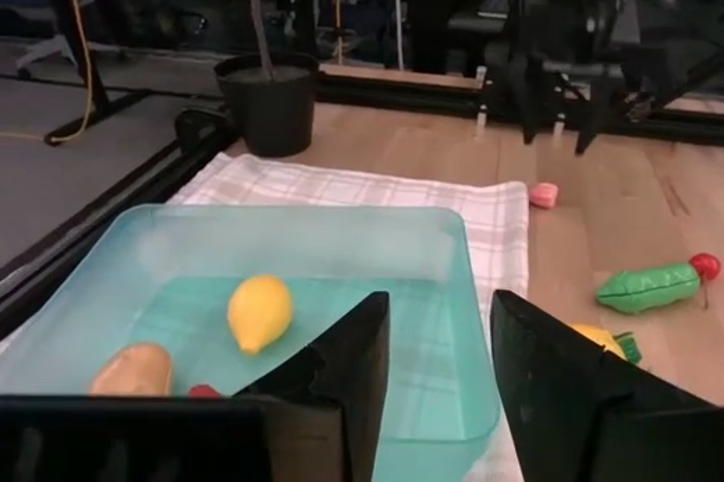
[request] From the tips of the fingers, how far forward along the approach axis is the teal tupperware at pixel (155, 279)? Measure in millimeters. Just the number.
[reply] 229
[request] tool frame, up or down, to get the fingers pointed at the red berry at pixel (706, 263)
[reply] down
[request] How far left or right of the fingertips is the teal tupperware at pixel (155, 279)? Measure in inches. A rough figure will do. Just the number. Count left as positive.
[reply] 8
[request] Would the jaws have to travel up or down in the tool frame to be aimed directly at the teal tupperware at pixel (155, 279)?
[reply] down
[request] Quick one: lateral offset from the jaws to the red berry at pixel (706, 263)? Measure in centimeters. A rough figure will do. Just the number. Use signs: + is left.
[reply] -25
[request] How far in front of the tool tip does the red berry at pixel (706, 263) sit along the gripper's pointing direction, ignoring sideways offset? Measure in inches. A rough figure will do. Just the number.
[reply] 10
